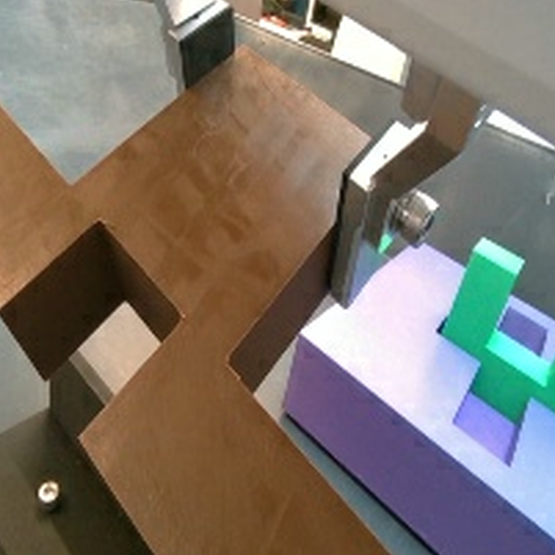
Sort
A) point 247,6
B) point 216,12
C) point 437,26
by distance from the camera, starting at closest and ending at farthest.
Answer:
point 437,26
point 216,12
point 247,6

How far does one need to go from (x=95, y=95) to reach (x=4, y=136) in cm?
35.1

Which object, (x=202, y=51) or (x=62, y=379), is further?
(x=62, y=379)

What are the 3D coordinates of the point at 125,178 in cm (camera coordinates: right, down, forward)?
(-4.5, -2.2, 12.4)

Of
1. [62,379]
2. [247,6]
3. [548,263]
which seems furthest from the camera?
[247,6]

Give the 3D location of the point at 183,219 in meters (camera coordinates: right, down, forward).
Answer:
(-0.026, -0.012, 0.118)

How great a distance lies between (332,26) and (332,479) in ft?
8.27

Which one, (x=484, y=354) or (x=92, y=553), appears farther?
(x=484, y=354)

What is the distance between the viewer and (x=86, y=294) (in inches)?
4.86

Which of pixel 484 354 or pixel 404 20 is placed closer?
pixel 404 20

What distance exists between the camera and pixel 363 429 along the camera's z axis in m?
0.27

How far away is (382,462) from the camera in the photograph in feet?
0.87

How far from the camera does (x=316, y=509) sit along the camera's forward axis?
84mm

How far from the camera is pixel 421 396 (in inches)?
10.63

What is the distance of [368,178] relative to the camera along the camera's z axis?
111 mm

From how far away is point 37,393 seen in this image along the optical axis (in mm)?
263

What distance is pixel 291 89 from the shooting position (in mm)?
147

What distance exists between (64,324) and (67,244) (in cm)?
2.1

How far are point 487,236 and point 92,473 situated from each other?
0.45 m

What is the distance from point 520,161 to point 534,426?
28.1 cm

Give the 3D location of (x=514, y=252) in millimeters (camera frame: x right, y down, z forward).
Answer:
(260, -20, 486)

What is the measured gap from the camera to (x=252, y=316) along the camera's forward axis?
10.6 cm
